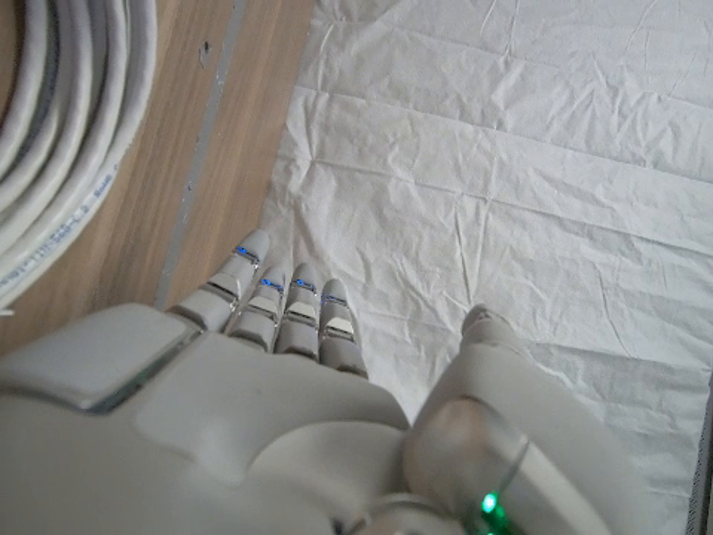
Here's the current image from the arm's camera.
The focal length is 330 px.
- Give me the range from the camera to the spot at <180, 70>. In inches, please. Digits only.
= 8
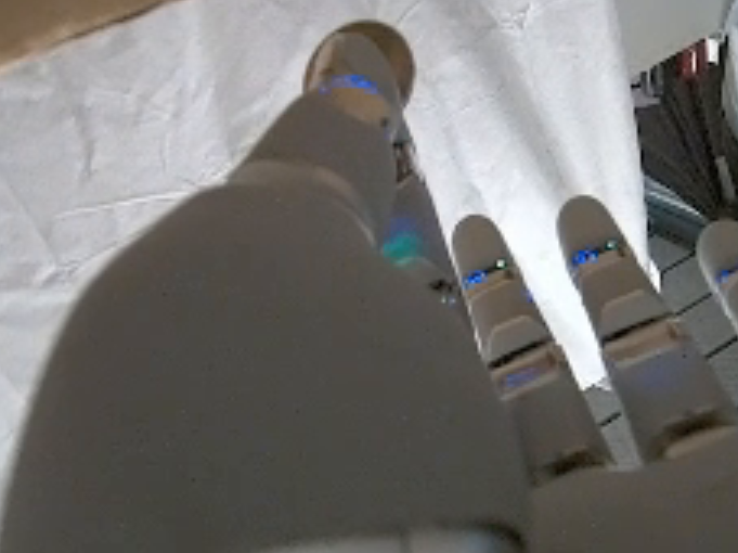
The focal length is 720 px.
- Give me the range from the camera to the spot at <567, 161>. In inches, please. Digits only.
= 38
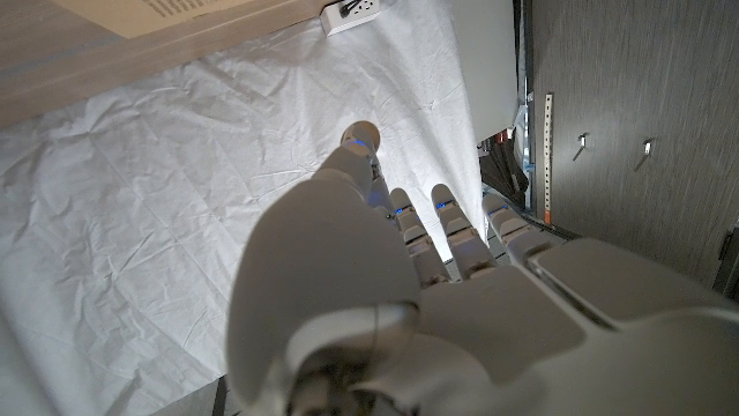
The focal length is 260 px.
- Give me the range from the camera to the spot at <180, 283>. In inches, please. Digits only.
= 30
